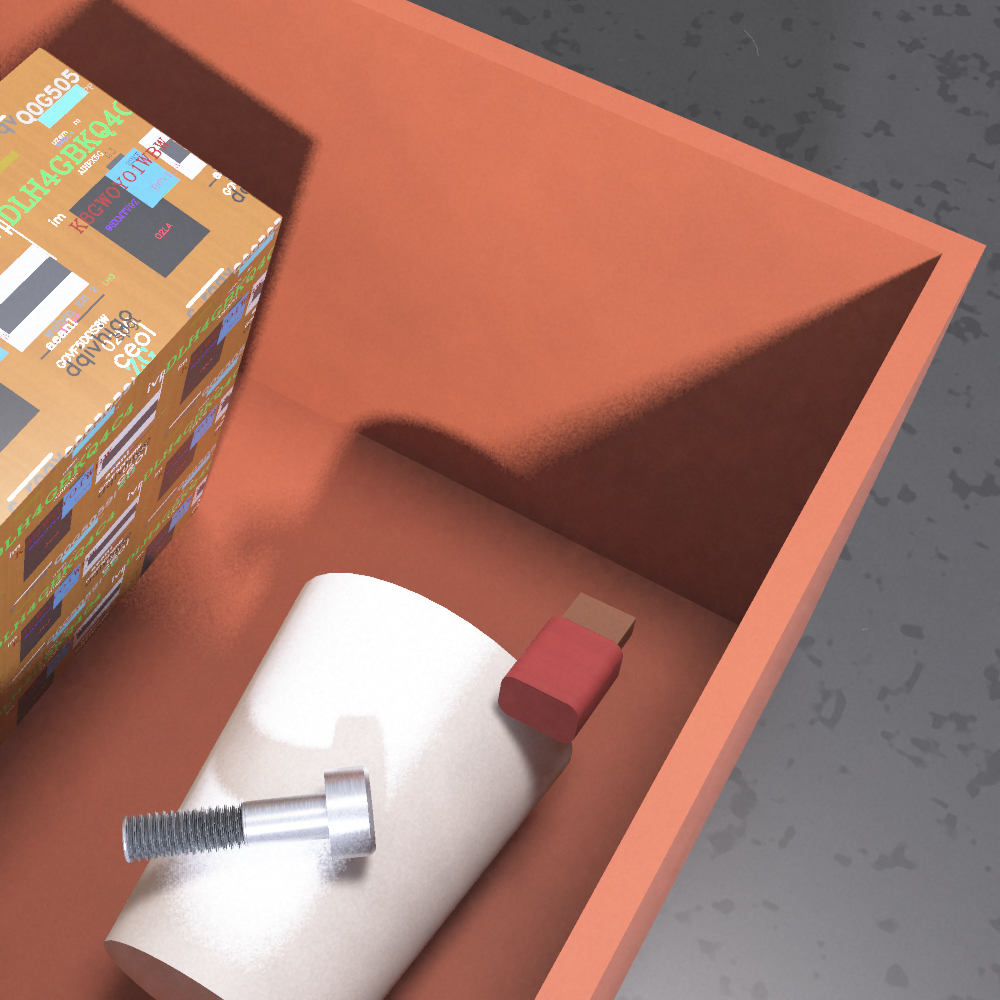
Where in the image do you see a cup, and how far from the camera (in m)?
(429, 794), 0.334 m

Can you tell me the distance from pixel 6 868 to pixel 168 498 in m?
0.105

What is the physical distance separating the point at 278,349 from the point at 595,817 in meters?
0.172

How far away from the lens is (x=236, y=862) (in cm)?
32.1

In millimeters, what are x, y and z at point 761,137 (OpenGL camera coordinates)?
(99, 137, -562)

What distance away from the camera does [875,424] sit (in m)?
0.276

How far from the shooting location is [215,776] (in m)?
0.339

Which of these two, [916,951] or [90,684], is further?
[90,684]

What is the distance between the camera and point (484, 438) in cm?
43.8

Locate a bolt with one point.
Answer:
(265, 822)

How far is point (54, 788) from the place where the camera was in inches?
15.86

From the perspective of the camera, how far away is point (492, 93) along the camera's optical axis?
0.332 metres

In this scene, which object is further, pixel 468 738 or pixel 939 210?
pixel 939 210

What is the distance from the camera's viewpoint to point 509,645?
0.434m

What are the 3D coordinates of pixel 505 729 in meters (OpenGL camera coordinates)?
(0.001, -0.053, -0.346)

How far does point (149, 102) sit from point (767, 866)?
26.5 centimetres

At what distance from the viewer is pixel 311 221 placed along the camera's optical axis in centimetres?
40.2

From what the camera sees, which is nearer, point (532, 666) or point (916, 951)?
point (532, 666)

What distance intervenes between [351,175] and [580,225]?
0.067 metres
